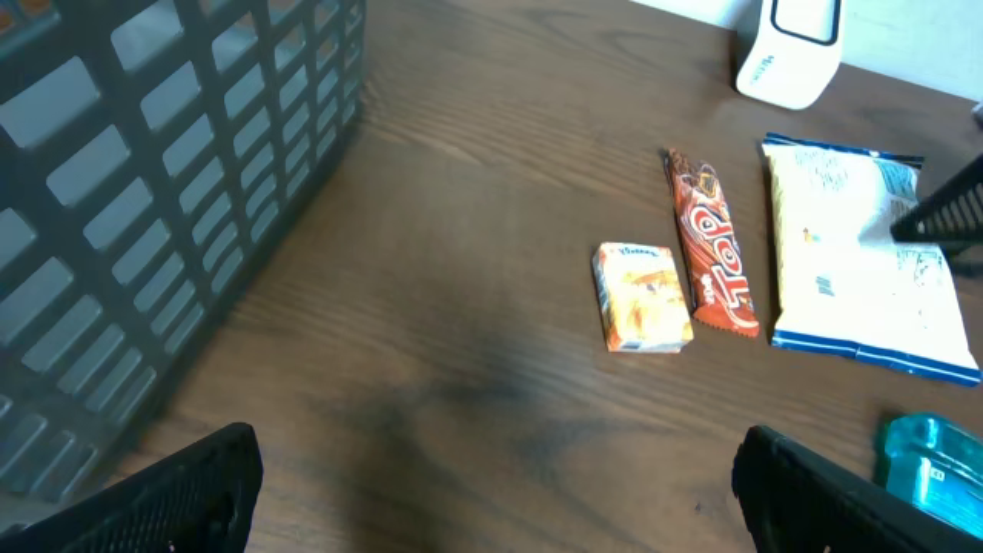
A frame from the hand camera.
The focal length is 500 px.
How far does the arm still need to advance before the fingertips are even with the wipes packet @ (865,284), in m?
0.269 m
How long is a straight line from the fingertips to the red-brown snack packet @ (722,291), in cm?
30.9 cm
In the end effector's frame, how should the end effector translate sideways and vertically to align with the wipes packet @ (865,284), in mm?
Right by 286 mm / down by 100 mm
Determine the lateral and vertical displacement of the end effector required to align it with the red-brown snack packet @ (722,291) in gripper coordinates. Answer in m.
Right by 0.163 m / down by 0.093 m
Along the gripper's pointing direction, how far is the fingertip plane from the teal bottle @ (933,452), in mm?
157 mm
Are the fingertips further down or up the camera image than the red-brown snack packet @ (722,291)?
Down
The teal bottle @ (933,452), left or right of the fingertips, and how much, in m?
Right by 0.272 m
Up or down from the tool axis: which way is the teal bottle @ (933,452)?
Down
